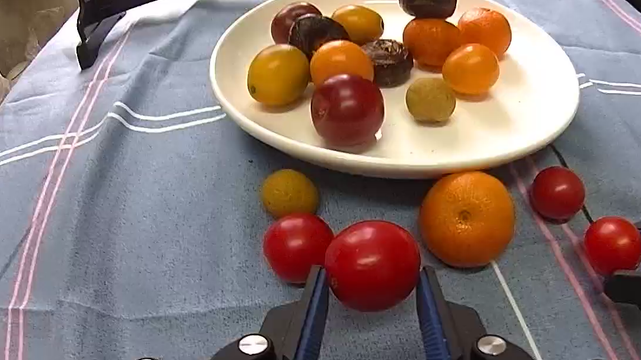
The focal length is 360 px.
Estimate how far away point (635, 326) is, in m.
0.139
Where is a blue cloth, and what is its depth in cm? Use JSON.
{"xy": [119, 237], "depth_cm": 16.1}
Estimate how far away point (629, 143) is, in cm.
22.4
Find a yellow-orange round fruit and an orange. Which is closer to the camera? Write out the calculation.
Yellow-orange round fruit: pixel (338, 57), depth ≈ 20.1 cm
Orange: pixel (465, 213), depth ≈ 14.6 cm
Compare the depths: 14.6 < 20.1
Closer to the camera: orange
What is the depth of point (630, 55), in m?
0.328
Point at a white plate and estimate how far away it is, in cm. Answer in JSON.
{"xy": [531, 105], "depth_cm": 22.8}
